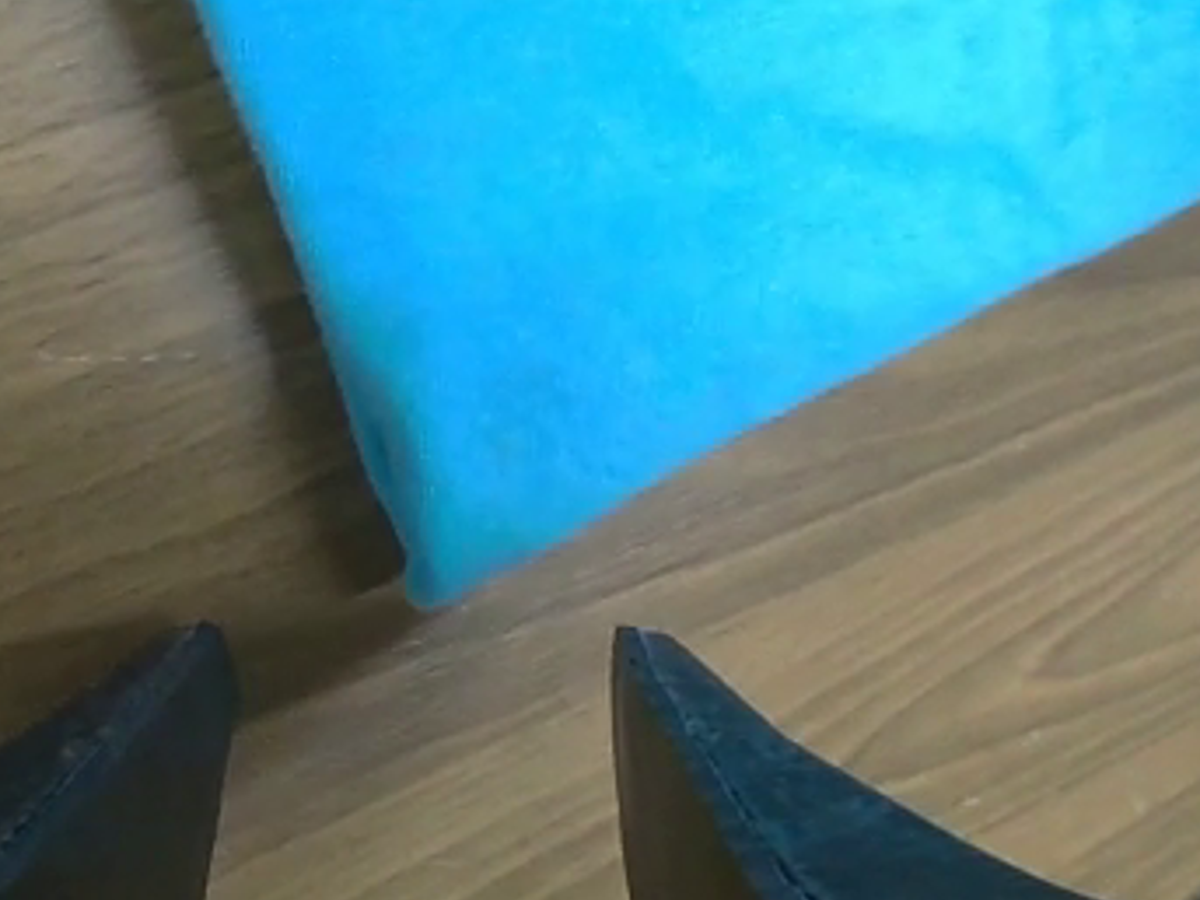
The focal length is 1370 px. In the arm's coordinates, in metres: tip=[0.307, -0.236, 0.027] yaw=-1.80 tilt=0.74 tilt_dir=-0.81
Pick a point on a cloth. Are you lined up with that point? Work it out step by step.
Cloth: pixel (697, 15)
Spot straight below the gripper: (369, 614)
Gap right in the picture ~ 0.034 m
Gap up in the picture ~ 0.066 m
Picture right, in the arm's axes = (cos(yaw), sin(yaw)) = (cos(-1.80), sin(-1.80)) = (-0.227, -0.974)
Picture up, in the arm's axes = (-sin(yaw), cos(yaw)) = (0.974, -0.227)
Move = gap right * picture right + gap up * picture up = 0.034 * (-0.227, -0.974) + 0.066 * (0.974, -0.227) = (0.057, -0.048) m
New position = tip + move = (0.307, -0.236) + (0.057, -0.048) = (0.364, -0.284) m
Length of the move = sqrt(0.057**2 + (-0.048)**2) = 0.075 m
Lined up (within 0.02 m)? 0.075 >= 0.02, so no
